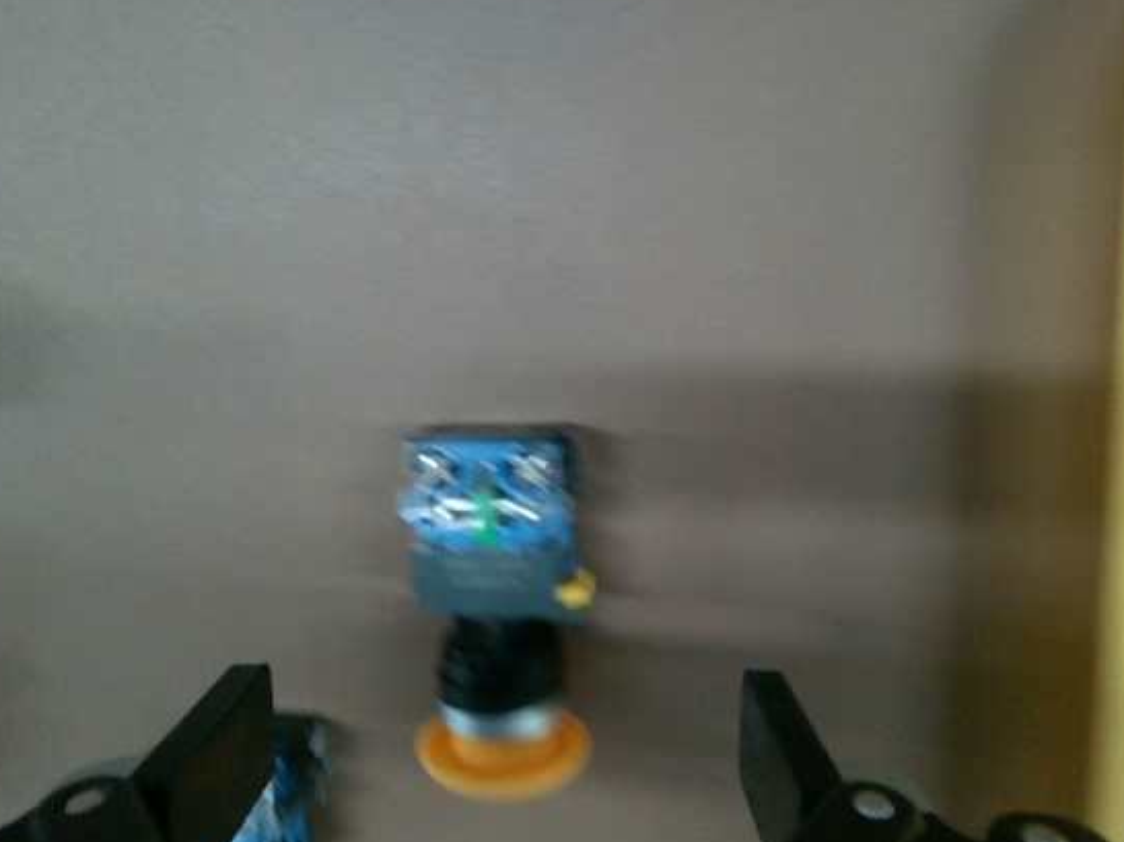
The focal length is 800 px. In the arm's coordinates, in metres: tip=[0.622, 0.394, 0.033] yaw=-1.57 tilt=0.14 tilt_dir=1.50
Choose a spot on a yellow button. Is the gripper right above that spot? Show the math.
Yellow button: pixel (577, 591)
Going straight down, the gripper lands at: (524, 665)
Offset right in the picture ≈ 0.012 m
Offset up in the picture ≈ 0.017 m
Picture right, in the arm's axes = (cos(yaw), sin(yaw)) = (cos(-1.57), sin(-1.57)) = (0.001, -1.000)
Picture up, in the arm's axes = (-sin(yaw), cos(yaw)) = (1.000, 0.001)
Move = offset right · picture right + offset up · picture up = 0.012 · (0.001, -1.000) + 0.017 · (1.000, 0.001) = (0.017, -0.012) m
Goal = tip + move = (0.622, 0.394) + (0.017, -0.012) = (0.639, 0.382) m
Length of the move = √(0.017² + (-0.012)²) = 0.021 m
Lined up (within 0.02 m)? 0.021 ≥ 0.02, so no
